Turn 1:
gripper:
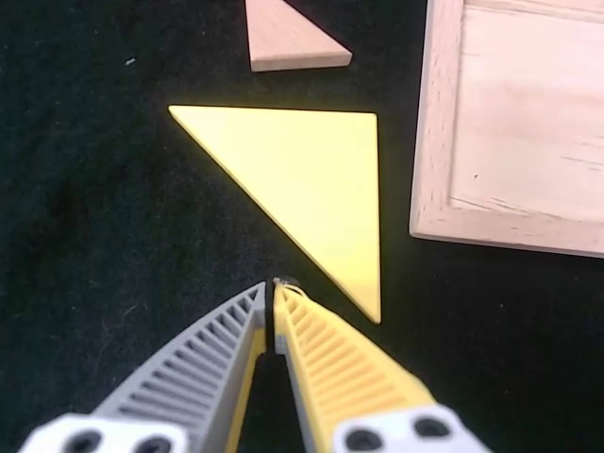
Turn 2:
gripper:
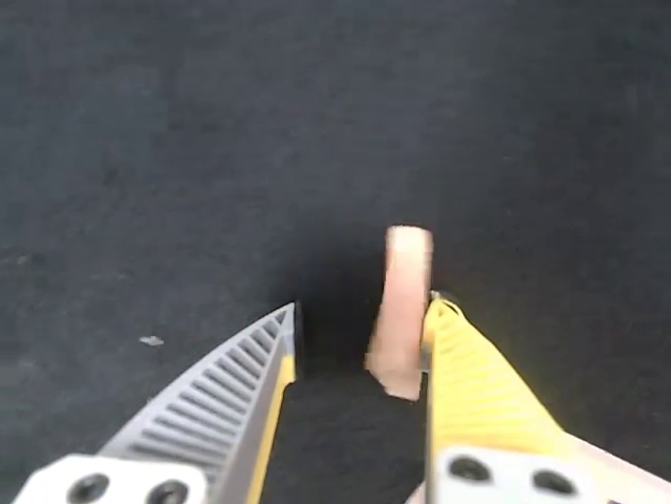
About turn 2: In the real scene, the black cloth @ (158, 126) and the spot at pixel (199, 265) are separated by 32 mm, point to point.
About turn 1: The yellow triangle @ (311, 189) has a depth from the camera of 141 mm.
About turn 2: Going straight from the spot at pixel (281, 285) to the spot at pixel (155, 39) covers 59 mm.
